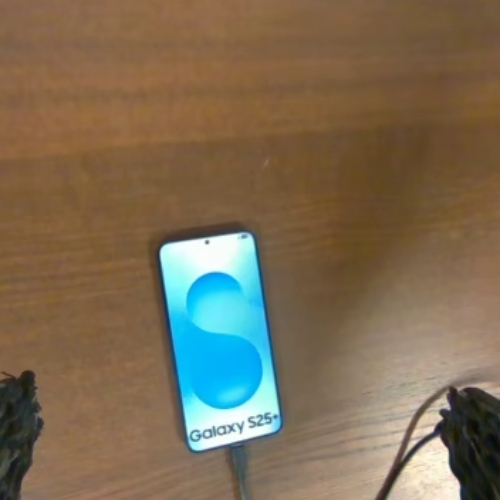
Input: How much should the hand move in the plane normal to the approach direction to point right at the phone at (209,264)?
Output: Left by 1.2 in, then down by 3.6 in.
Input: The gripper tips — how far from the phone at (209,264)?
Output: Around 9.8 in.
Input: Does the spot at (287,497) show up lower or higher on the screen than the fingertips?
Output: Lower.
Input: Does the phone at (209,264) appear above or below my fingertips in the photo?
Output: Above.
